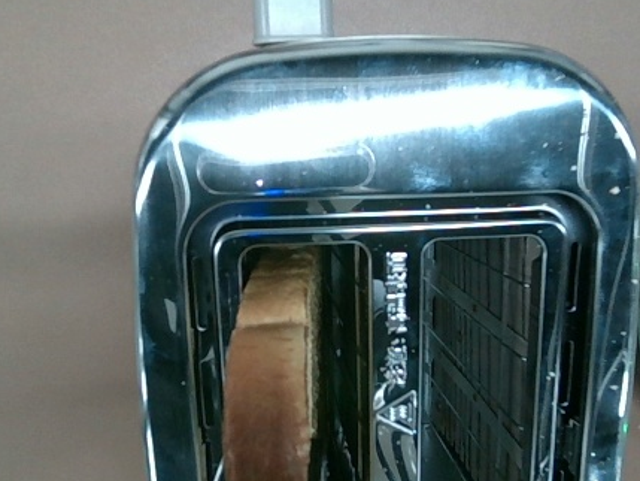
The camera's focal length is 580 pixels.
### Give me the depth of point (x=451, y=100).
15.5 cm.

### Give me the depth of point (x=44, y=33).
31.2 cm.

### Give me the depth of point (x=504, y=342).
18.8 cm.

